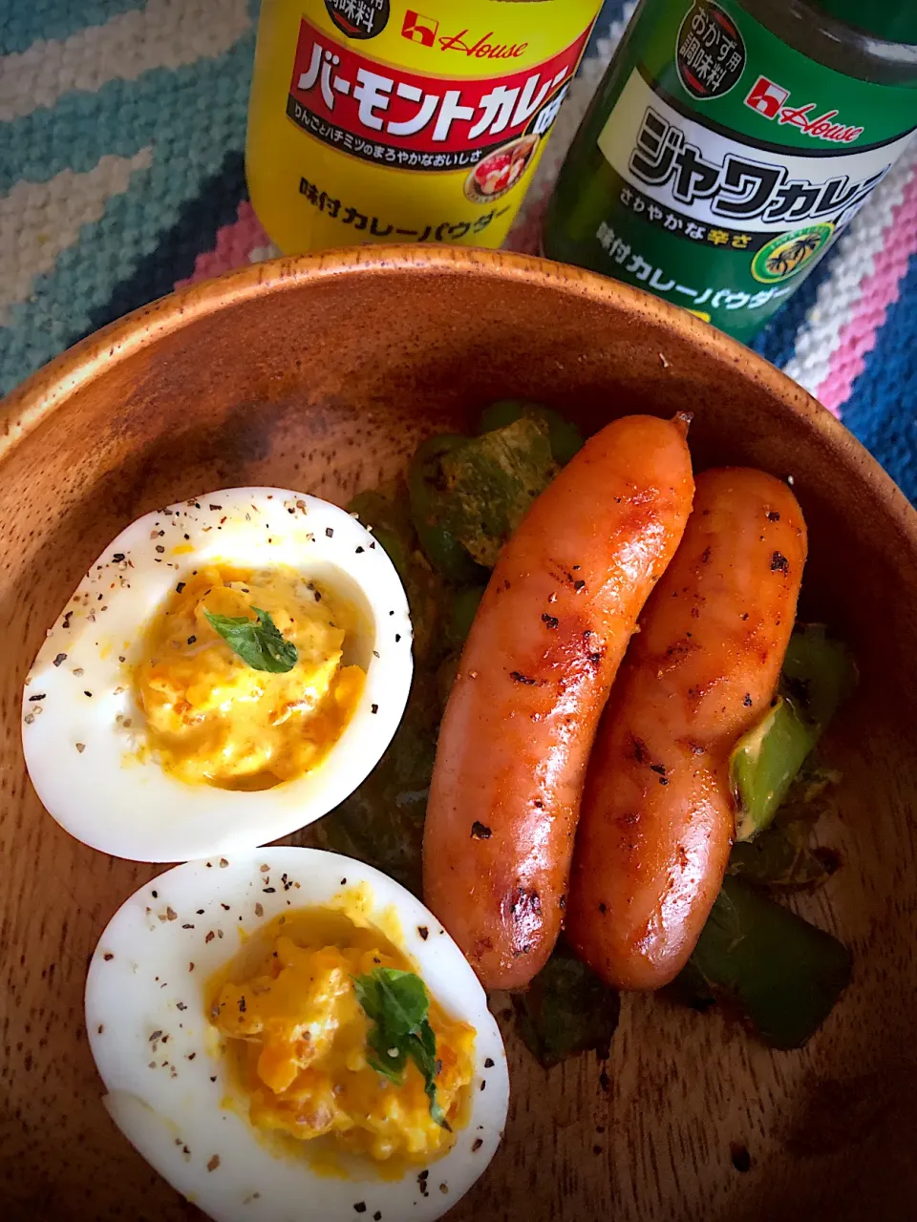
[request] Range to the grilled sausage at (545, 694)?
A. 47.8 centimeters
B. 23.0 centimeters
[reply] B
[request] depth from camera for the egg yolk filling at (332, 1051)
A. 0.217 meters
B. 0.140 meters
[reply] A
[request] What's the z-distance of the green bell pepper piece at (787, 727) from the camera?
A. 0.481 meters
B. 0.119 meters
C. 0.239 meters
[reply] C
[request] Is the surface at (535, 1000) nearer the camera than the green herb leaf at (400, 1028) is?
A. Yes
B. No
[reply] B
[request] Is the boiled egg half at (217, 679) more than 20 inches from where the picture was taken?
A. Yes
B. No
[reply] B
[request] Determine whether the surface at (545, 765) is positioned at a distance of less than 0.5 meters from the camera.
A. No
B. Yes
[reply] B
